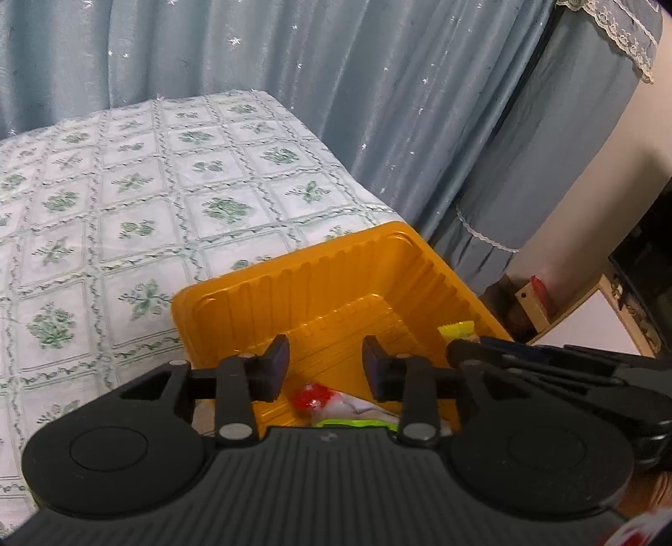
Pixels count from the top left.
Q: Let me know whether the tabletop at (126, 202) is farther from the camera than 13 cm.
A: Yes
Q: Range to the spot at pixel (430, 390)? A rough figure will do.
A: 8 cm
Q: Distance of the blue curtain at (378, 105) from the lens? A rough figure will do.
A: 74 cm
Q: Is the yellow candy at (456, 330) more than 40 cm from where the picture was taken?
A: No
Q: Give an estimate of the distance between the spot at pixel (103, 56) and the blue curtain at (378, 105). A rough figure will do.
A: 66 cm
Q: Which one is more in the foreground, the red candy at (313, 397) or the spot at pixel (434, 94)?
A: The red candy at (313, 397)
